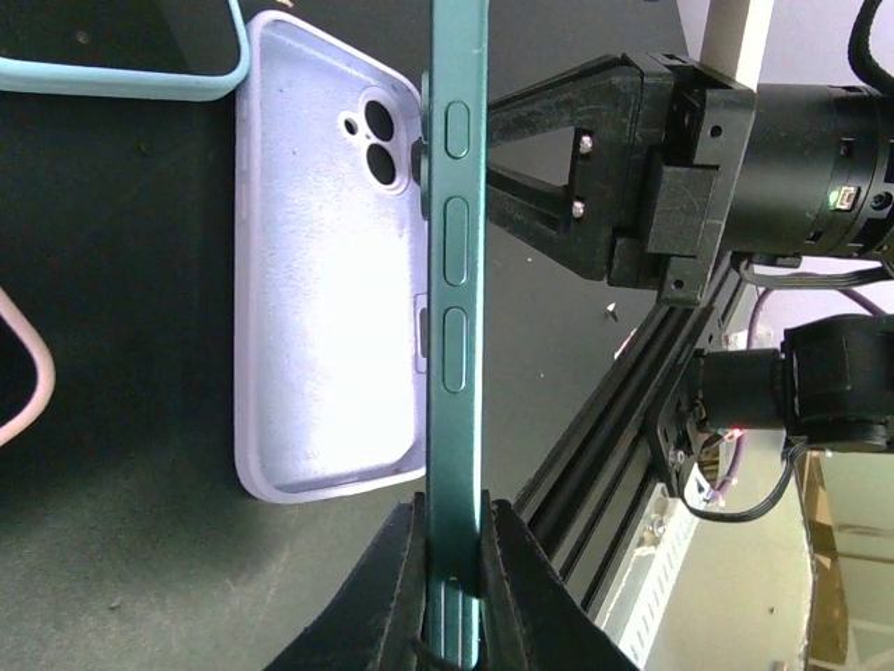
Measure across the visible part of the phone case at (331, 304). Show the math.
Physical size ≈ 15.4 cm
Edges: (331, 37), (331, 496)
Size in the image = 496 − 37 = 459 px
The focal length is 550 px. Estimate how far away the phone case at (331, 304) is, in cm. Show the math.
Distance = focal length × physical size / size in the image = 550 × 15.4 / 459 = 18.5 cm
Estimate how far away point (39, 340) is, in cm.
11.5
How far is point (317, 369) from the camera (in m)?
0.18
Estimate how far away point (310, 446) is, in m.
0.17
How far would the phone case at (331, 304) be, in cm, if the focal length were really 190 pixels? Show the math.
Distance = focal length × physical size / size in the image = 190 × 15.4 / 459 = 6.4 cm
